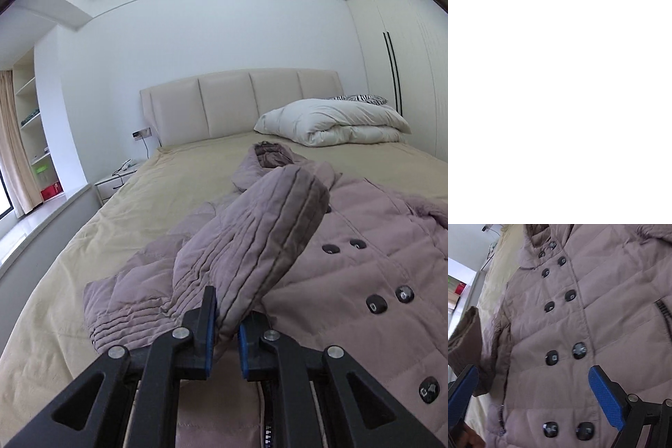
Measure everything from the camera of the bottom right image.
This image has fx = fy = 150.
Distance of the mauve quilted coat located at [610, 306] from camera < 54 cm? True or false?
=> true
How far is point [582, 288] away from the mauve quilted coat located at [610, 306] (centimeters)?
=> Around 7.8 cm.
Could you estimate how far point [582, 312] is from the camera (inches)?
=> The depth is 10.4 in.
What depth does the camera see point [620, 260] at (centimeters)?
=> Estimated at 24.1 cm.
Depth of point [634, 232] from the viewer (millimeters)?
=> It's 219 mm away.
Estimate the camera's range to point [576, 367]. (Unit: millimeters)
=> 227 mm from the camera.
